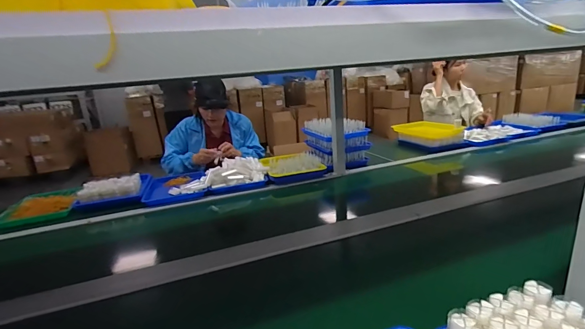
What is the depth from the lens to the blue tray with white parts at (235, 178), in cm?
137.2
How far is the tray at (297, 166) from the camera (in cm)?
138.3
